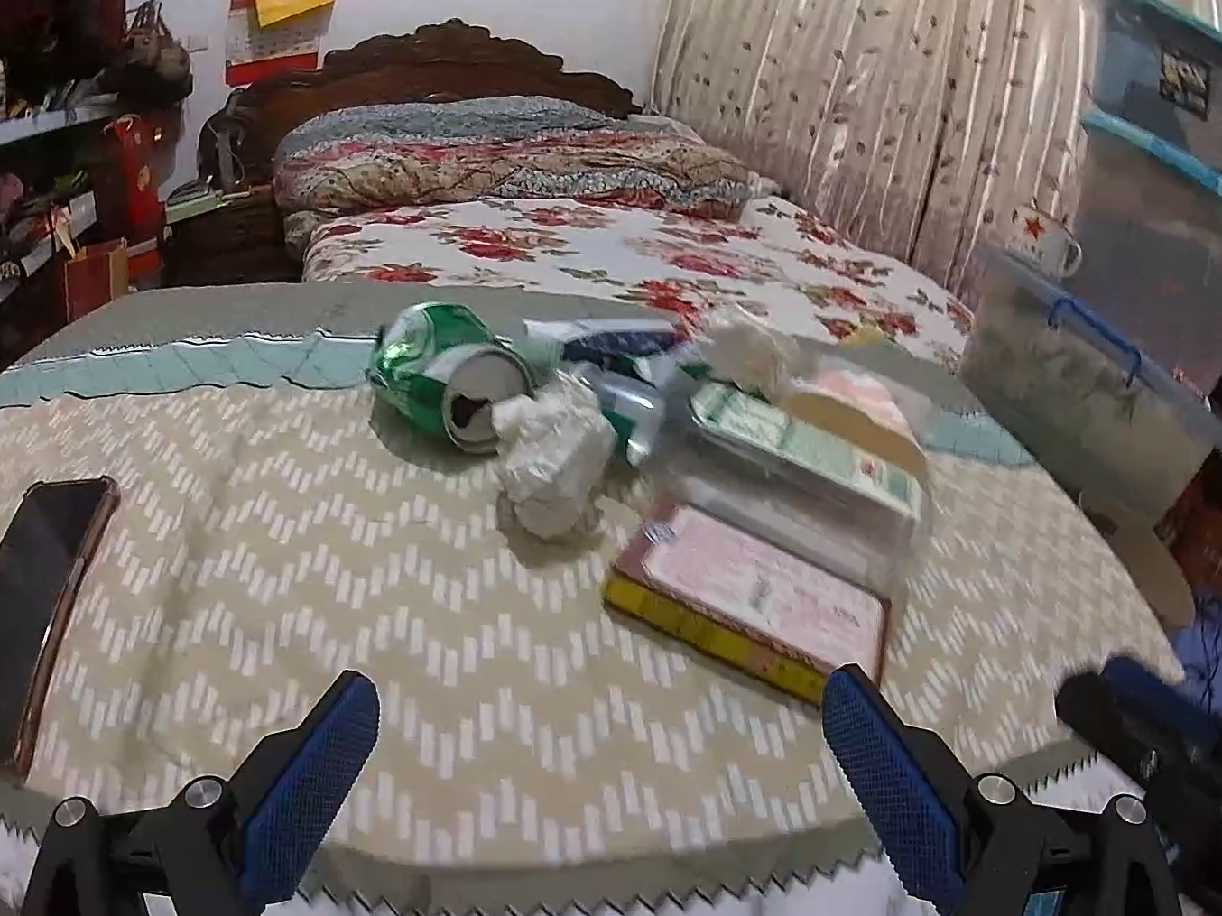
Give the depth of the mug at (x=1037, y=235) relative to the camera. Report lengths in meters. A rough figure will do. ~0.52 m
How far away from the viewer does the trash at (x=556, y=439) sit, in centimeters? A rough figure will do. ~24 cm
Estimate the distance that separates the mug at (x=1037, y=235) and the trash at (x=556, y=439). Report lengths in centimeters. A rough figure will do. ~79 cm
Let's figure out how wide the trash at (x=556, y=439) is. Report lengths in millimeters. ~56 mm
